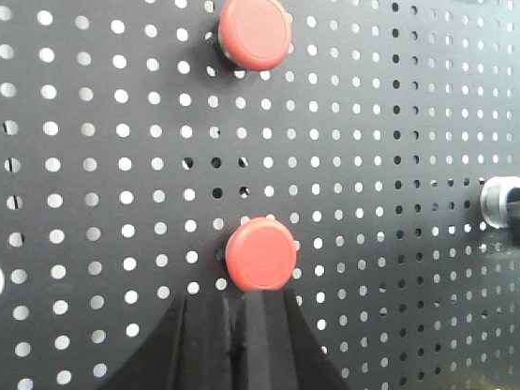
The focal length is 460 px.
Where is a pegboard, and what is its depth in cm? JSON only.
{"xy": [109, 154], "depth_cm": 21.3}
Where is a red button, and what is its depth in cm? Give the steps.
Position in the image: (260, 253)
Edge pixels: (226, 254), (296, 254)
Apparent size = 296 - 226 = 70 px
Real size ≈ 3.7 cm
Distance = focal length * real size / apparent size = 460 * 3.7 / 70 = 24.3 cm
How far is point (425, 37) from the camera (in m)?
0.303
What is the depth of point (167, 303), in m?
0.228
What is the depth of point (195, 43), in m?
0.231
